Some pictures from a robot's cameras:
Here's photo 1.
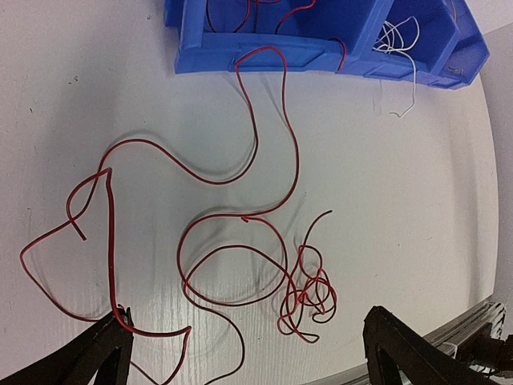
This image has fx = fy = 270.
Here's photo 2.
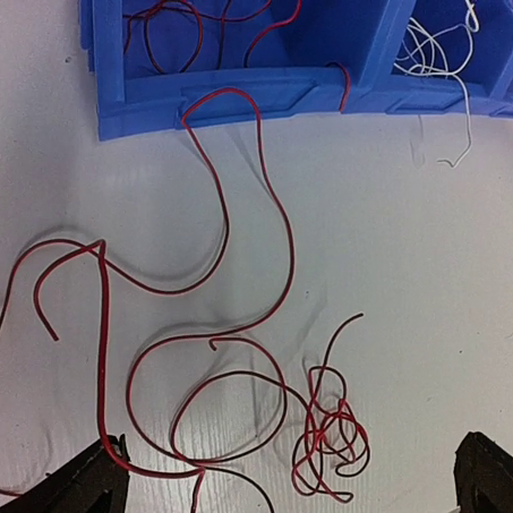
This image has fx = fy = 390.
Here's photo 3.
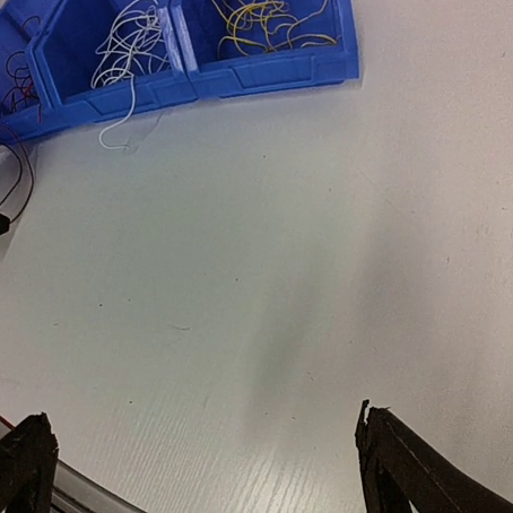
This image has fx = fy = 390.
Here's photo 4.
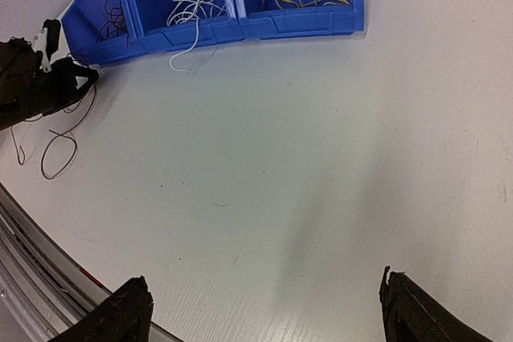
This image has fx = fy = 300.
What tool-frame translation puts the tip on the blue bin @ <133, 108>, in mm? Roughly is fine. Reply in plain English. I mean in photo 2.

Seen from the gripper's frame, the fingertips reach the blue bin @ <133, 108> by moving 70 millimetres left, 86 millimetres up and 104 millimetres forward.

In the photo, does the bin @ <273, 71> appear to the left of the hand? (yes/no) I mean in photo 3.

no

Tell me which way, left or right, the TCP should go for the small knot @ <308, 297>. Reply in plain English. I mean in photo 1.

With the gripper as reference, the small knot @ <308, 297> sits to the right.

